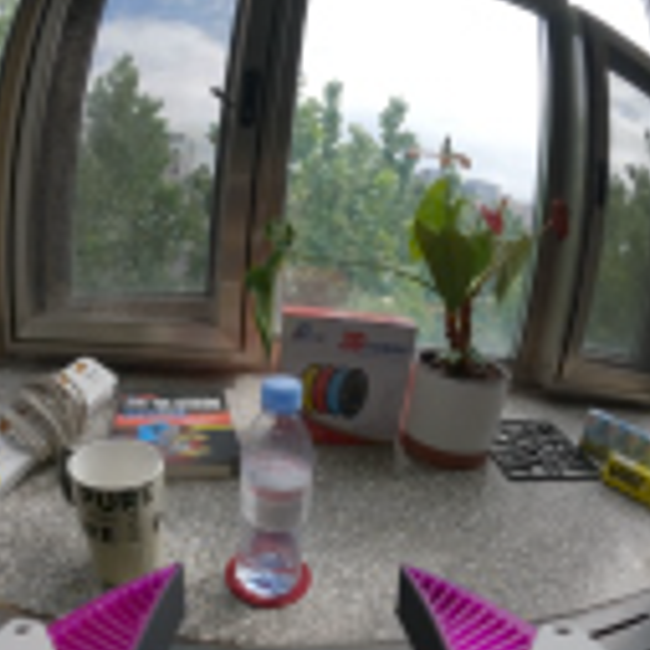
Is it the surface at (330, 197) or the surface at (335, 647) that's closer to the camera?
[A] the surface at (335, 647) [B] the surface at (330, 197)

[A]

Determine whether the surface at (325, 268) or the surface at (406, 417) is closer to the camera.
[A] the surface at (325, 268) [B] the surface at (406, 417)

[B]

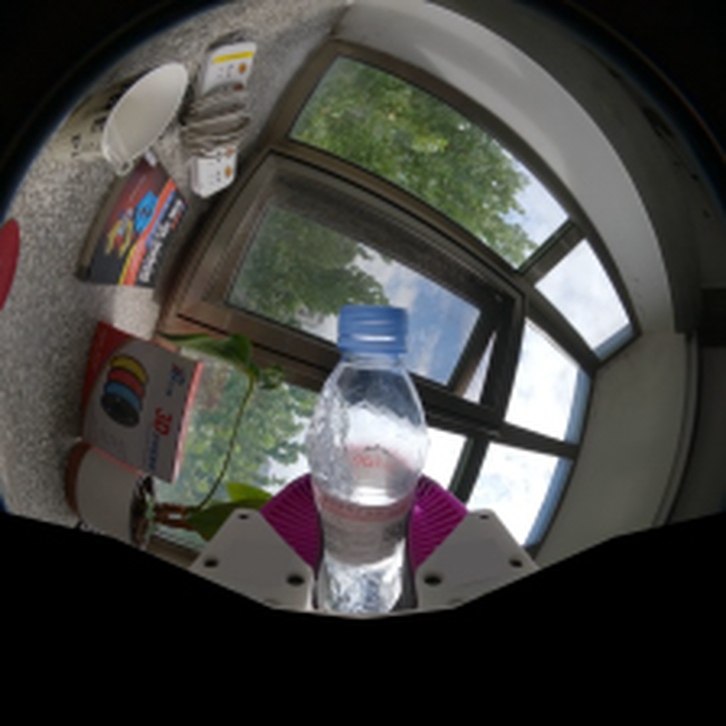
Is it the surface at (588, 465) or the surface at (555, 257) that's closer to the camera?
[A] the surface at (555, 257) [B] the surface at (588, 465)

[A]

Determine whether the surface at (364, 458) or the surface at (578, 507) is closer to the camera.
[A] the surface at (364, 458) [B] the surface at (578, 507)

[A]

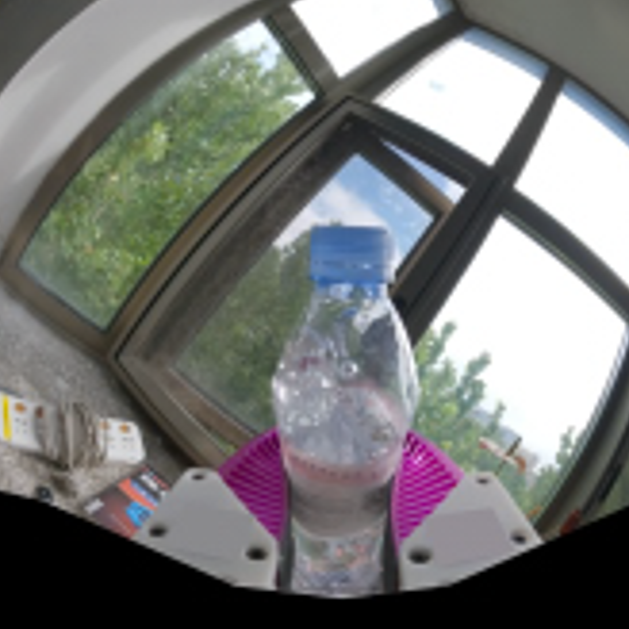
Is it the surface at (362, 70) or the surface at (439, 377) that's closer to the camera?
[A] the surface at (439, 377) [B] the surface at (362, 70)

[A]

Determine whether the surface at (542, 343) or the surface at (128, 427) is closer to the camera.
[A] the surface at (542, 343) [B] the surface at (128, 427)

[B]

